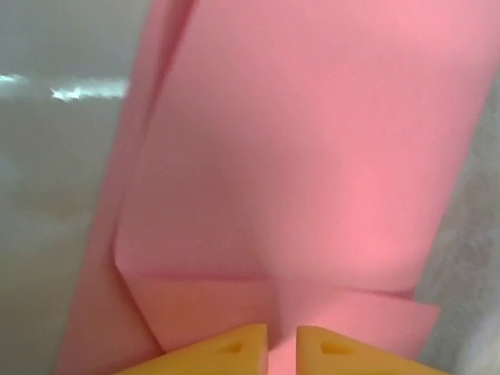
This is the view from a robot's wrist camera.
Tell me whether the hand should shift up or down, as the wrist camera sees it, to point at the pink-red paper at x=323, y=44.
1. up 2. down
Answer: 1.
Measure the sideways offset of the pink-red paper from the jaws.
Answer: right: 0.008m
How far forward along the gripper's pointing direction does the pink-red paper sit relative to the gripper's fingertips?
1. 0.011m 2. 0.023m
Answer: 2.
